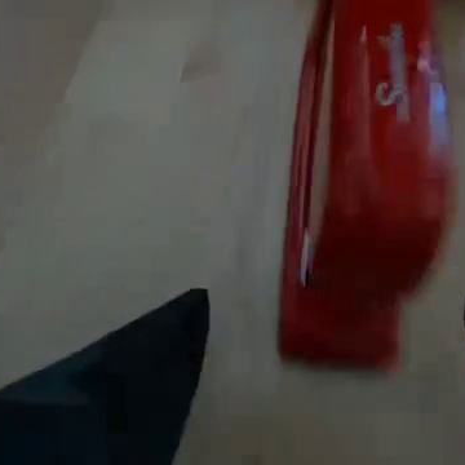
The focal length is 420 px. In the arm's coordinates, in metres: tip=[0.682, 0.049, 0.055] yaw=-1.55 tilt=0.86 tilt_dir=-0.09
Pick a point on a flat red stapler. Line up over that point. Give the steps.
Flat red stapler: at (368, 181)
Where the gripper would land: (315, 336)
Error right in the picture ≈ 0.000 m
Error up in the picture ≈ 0.015 m
Picture right, in the arm's axes = (cos(yaw), sin(yaw)) = (cos(-1.55), sin(-1.55)) = (0.021, -1.000)
Picture up, in the arm's axes = (-sin(yaw), cos(yaw)) = (1.000, 0.021)
Move = error right × picture right + error up × picture up = 0.000 × (0.021, -1.000) + 0.015 × (1.000, 0.021) = (0.015, 0.000) m
New position = tip + move = (0.682, 0.049) + (0.015, 0.000) = (0.697, 0.049) m
Length of the move = √(0.015² + 0.000²) = 0.015 m
Lined up before the move (within 0.02 m)? 0.015 < 0.02, so yes
